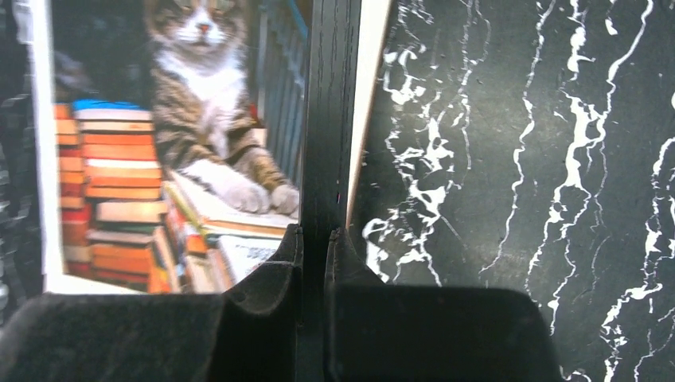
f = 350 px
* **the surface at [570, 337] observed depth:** 0.26 m
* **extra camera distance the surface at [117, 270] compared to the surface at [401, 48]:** 0.09 m
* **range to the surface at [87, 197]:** 0.34 m
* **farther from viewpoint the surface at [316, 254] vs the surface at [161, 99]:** the surface at [161, 99]
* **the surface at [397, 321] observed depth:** 0.03 m
